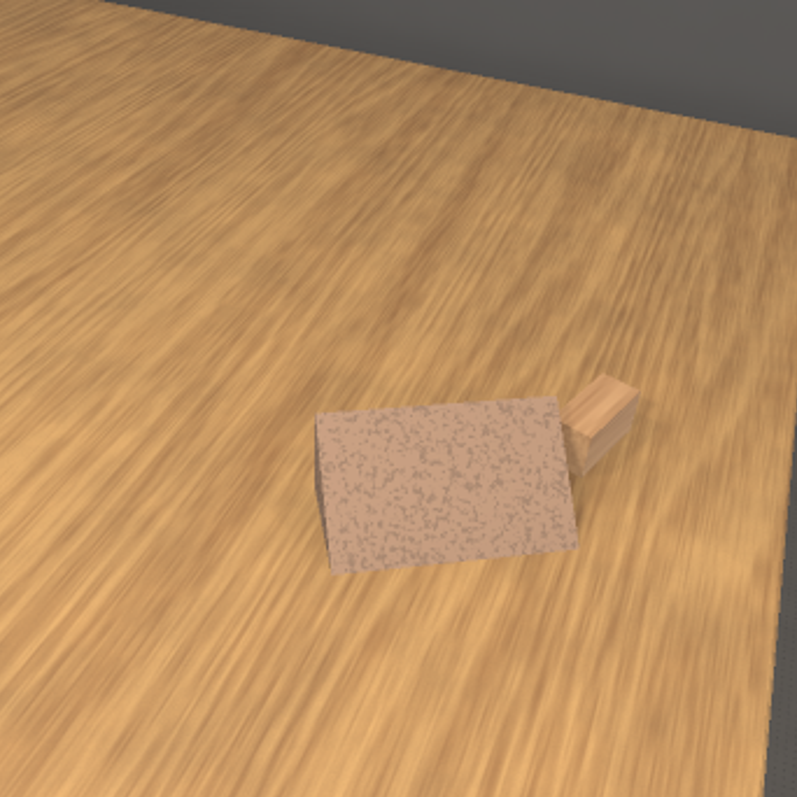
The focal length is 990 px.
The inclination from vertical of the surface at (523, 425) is 52 degrees.
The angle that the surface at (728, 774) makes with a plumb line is 90 degrees.
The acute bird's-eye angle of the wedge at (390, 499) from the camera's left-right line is 11 degrees.
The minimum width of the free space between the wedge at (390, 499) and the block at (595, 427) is 0.6 cm.
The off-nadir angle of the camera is 52 degrees.
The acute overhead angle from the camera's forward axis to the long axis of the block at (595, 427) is 36 degrees.
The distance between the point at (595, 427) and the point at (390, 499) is 11.4 cm.
